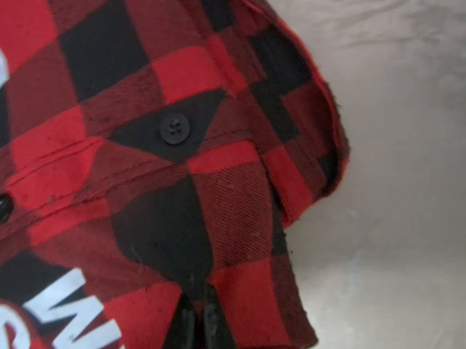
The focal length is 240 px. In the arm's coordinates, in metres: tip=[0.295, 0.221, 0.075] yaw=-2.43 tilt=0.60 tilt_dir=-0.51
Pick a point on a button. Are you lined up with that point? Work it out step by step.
Button: at (175, 128)
Where the gripper would land if it went straight down: (217, 259)
Error right in the picture ≈ -0.011 m
Error up in the picture ≈ 0.068 m
Picture right, in the arm's axes = (cos(yaw), sin(yaw)) = (cos(-2.43), sin(-2.43)) = (-0.757, -0.653)
Picture up, in the arm's axes = (-sin(yaw), cos(yaw)) = (0.653, -0.757)
Move = error right * picture right + error up * picture up = -0.011 * (-0.757, -0.653) + 0.068 * (0.653, -0.757) = (0.053, -0.044) m
Target = tip + move = (0.295, 0.221) + (0.053, -0.044) = (0.348, 0.177) m
Distance to move = sqrt(0.053^2 + (-0.044)^2) = 0.069 m
Lined up (within 0.02 m)? 0.069 >= 0.02, so no
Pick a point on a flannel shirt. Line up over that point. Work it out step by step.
Flannel shirt: at (135, 110)
Where the gripper would land if it went straight down: (217, 259)
Error right in the picture ≈ -0.032 m
Error up in the picture ≈ 0.078 m
Picture right, in the arm's axes = (cos(yaw), sin(yaw)) = (cos(-2.43), sin(-2.43)) = (-0.757, -0.653)
Picture up, in the arm's axes = (-sin(yaw), cos(yaw)) = (0.653, -0.757)
Move = error right * picture right + error up * picture up = -0.032 * (-0.757, -0.653) + 0.078 * (0.653, -0.757) = (0.075, -0.038) m
Target = tip + move = (0.295, 0.221) + (0.075, -0.038) = (0.370, 0.183) m
Distance to move = sqrt(0.075^2 + (-0.038)^2) = 0.084 m
Already lined up (within 0.02 m)? 0.084 >= 0.02, so no
